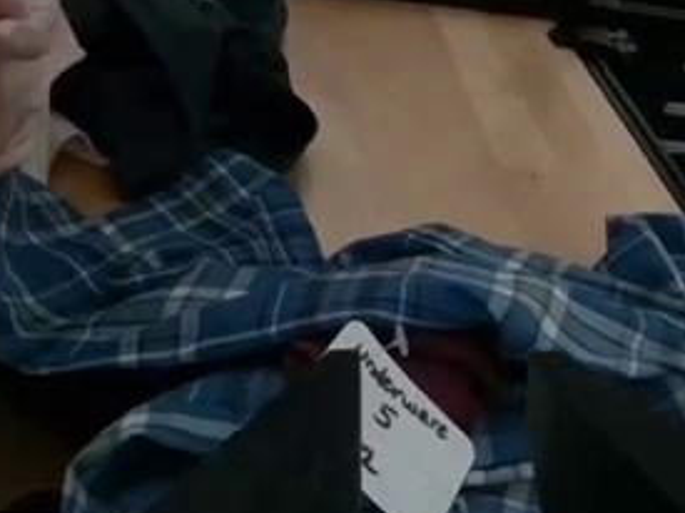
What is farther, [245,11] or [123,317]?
[245,11]

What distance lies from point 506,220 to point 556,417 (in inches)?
15.30

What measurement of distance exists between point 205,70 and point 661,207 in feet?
0.984

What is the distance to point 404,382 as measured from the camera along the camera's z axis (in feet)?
0.700

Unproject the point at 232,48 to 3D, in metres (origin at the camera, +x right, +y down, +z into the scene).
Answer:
(-0.058, -0.112, 0.435)

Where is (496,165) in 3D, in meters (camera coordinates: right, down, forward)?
(0.100, -0.059, 0.518)

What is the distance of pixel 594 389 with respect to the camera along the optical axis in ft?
0.296

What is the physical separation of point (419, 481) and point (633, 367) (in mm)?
76

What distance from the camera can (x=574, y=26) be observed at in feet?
2.345

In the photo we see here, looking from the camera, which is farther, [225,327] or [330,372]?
[225,327]

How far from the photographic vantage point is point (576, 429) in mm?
86

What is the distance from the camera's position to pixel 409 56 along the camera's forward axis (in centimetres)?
62.4

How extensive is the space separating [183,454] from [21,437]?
0.468 feet

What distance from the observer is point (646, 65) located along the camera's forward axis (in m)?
0.764

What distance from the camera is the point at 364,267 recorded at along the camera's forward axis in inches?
9.38

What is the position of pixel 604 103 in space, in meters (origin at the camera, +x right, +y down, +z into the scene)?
(0.203, -0.119, 0.617)

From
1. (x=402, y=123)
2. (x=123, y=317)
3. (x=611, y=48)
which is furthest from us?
(x=611, y=48)

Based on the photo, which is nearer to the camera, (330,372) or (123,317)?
(330,372)

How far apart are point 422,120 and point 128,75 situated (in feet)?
0.691

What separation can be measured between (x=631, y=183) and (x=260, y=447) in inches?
19.77

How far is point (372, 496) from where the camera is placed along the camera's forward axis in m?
0.192

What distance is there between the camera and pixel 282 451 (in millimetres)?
75

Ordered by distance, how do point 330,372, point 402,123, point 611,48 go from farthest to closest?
1. point 611,48
2. point 402,123
3. point 330,372
